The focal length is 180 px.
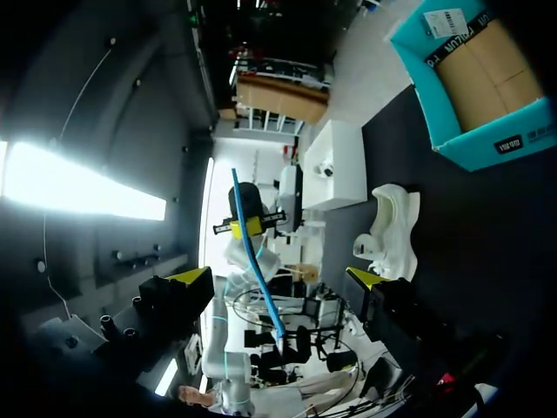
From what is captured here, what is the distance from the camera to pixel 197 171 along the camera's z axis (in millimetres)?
4797

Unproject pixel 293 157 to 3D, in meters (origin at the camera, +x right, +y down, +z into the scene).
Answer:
(0.421, -1.350, 5.118)

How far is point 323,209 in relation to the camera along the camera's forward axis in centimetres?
92.3

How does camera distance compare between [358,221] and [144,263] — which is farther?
[144,263]

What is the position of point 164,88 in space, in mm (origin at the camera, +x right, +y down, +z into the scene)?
(-2336, -2363, 2649)

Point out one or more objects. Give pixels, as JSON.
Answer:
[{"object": "insole", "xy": [257, 261]}]

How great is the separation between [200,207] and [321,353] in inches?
174.55

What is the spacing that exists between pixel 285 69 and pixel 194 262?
513.1 centimetres

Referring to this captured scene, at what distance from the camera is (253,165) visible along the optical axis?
4.96 metres

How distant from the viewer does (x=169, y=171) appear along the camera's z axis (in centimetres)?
388.0

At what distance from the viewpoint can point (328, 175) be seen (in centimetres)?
84.9

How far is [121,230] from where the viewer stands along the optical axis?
217.2cm

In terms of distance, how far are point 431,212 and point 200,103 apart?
4.80 meters

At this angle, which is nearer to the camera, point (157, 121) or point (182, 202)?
point (157, 121)

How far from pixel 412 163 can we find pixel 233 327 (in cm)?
552.6

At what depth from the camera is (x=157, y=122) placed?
2883 millimetres

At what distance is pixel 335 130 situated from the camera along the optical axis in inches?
24.30

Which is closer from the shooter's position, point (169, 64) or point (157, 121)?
point (169, 64)
